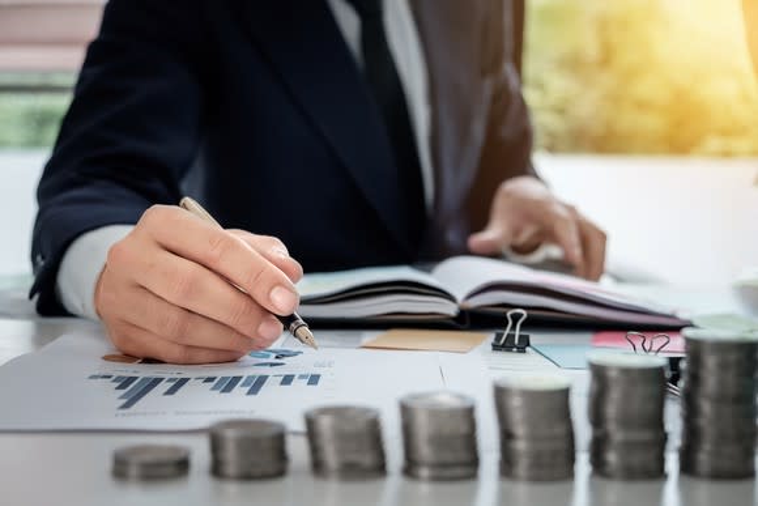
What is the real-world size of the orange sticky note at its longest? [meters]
Roughly 0.09 metres at its longest.
